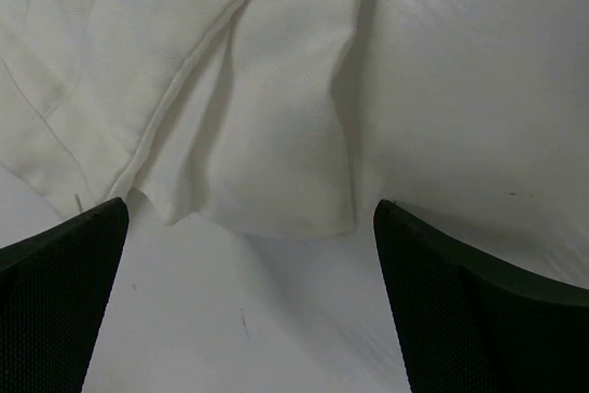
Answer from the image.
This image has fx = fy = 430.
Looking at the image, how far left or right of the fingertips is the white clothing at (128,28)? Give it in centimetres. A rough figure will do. left 5
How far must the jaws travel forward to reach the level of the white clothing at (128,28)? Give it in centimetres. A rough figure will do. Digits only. 7
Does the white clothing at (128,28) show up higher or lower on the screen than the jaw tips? higher
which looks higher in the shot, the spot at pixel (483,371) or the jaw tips the jaw tips
